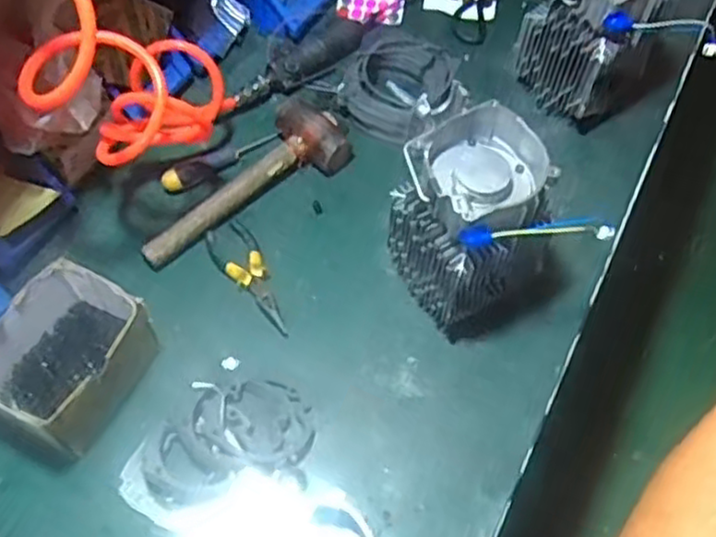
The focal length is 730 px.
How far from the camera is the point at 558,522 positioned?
59.67 inches

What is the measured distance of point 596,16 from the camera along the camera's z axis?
79.8 cm

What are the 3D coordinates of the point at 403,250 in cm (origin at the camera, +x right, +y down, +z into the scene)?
(4.7, -1.9, 74.9)

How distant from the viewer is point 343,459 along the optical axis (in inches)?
27.89

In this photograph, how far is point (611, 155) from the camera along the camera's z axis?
3.018 feet

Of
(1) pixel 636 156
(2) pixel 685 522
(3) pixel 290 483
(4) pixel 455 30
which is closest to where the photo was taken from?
(2) pixel 685 522

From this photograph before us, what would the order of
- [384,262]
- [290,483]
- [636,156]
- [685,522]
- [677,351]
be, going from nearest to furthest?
1. [685,522]
2. [290,483]
3. [384,262]
4. [636,156]
5. [677,351]

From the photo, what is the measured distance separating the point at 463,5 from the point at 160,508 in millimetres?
799

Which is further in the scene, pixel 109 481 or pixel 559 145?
pixel 559 145

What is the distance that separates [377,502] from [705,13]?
1.037 m

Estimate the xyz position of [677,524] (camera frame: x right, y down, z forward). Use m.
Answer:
(0.152, 0.122, 0.346)

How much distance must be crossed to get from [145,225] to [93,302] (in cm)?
12.0

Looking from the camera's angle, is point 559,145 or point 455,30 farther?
point 455,30

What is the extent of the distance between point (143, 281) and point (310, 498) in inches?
11.65

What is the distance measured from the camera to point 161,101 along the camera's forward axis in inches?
27.20

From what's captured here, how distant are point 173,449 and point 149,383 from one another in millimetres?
85

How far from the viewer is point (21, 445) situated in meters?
0.717

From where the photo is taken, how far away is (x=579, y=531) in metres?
1.499

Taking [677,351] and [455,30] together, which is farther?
[677,351]

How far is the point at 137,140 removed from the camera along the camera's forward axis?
703 millimetres

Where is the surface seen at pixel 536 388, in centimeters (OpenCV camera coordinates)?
(18.9, 12.7, 76.6)

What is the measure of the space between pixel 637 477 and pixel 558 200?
0.843 meters

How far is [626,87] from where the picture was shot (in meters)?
0.934
